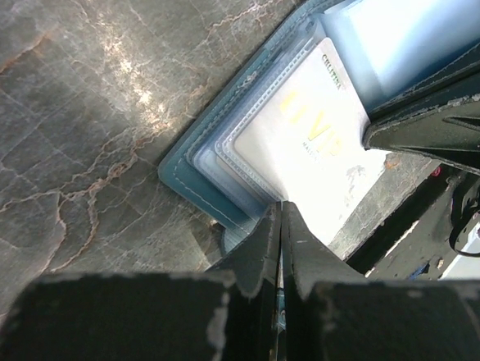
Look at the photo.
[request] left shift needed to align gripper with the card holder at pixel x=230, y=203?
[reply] yes
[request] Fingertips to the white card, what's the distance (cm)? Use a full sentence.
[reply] Measured at the fingertips, my distance to the white card is 3 centimetres.
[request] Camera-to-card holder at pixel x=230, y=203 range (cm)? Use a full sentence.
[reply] The camera is separated from the card holder at pixel x=230, y=203 by 14 centimetres.
